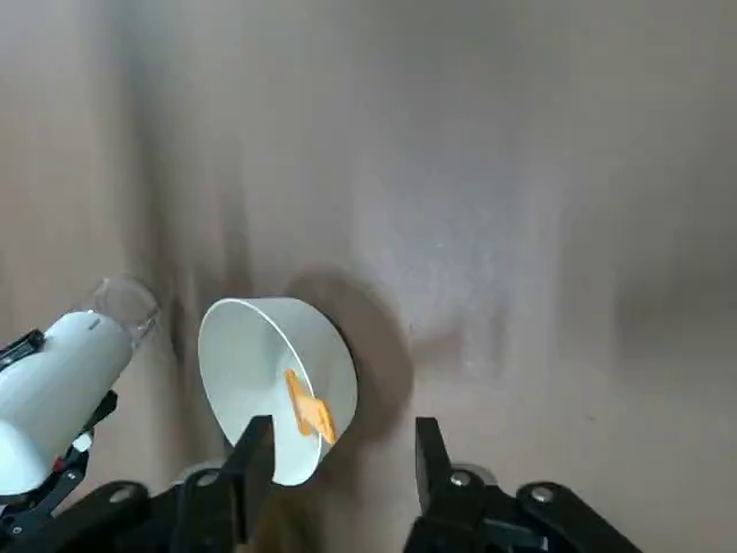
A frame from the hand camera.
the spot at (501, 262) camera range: 20cm
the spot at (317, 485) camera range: 33cm
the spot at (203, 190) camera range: 33cm
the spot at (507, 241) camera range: 19cm
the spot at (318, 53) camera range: 23cm
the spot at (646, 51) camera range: 15cm
